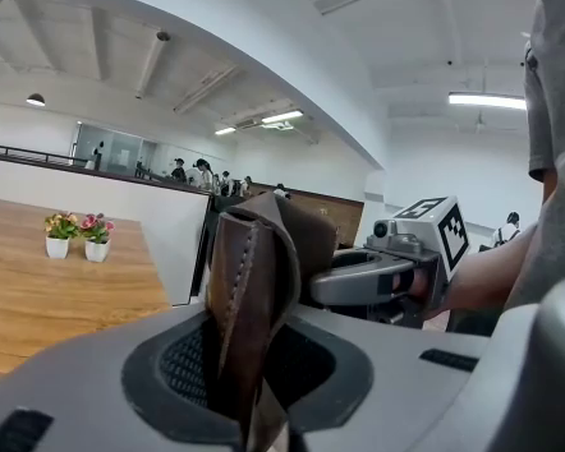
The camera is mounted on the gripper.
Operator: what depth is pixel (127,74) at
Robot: 2.97 metres
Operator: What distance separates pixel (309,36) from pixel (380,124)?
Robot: 2.17 metres
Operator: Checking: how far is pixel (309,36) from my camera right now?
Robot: 1.60 metres
